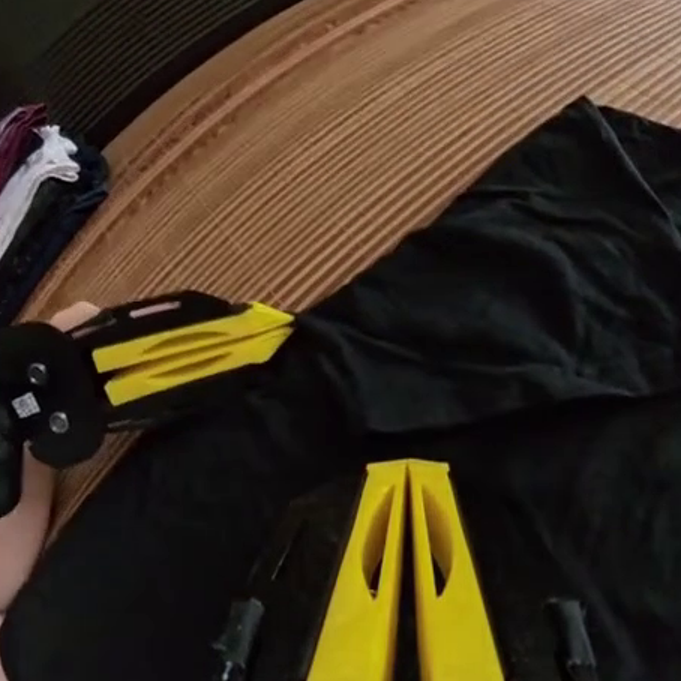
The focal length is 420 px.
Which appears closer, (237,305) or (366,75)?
(237,305)

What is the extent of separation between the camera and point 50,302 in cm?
78.6

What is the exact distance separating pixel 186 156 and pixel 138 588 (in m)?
0.728

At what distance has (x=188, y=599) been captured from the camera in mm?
342

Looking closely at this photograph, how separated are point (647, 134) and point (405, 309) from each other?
13.41 inches

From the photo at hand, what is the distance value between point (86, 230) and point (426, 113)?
743 millimetres

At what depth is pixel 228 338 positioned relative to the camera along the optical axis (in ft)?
1.328

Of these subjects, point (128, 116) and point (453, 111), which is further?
point (128, 116)

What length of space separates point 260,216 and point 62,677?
0.665 m

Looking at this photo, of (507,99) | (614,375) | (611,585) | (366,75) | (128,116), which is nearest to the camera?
(611,585)

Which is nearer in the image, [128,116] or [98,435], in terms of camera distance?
[98,435]

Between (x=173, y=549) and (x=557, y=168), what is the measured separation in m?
0.547

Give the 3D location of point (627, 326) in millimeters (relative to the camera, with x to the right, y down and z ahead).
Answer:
(226, -20, 289)

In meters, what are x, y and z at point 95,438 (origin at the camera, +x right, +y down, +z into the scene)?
(-0.244, 0.086, 0.374)

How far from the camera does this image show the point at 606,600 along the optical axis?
0.208 m

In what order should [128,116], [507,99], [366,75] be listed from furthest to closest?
[128,116], [366,75], [507,99]

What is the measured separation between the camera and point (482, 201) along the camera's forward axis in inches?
15.93

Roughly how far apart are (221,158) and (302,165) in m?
0.201

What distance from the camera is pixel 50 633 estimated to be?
0.400 metres

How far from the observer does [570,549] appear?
23.7cm

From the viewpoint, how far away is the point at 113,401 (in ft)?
1.244

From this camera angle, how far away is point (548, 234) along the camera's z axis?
0.359m

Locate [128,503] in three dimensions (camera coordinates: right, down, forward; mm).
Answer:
(-245, 171, 424)
